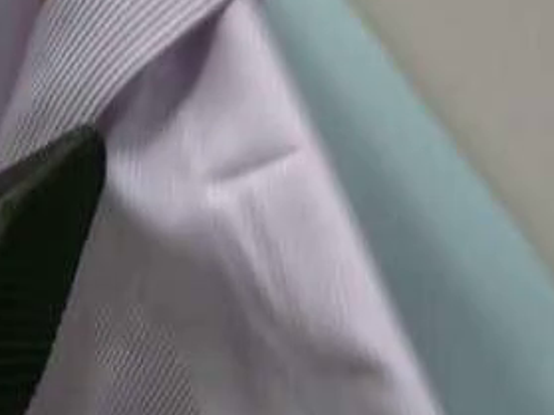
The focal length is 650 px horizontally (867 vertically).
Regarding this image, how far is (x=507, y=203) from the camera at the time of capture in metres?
0.736

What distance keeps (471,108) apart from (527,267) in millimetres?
151

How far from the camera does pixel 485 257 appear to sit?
708 millimetres

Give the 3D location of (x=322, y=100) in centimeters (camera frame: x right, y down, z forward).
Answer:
(5.7, -10.0, 78.9)

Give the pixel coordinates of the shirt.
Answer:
[181, 263]

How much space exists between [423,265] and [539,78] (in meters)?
0.199

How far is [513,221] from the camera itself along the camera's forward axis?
733mm

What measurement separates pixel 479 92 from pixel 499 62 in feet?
0.120

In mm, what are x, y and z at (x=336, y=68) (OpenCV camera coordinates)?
(74, -130, 794)

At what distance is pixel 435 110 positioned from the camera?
786mm

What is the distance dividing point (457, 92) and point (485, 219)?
12.0 centimetres

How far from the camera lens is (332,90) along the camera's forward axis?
31.07 inches

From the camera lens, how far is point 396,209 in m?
0.742

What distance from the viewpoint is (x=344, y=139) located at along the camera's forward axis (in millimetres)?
777

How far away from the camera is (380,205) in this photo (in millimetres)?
754
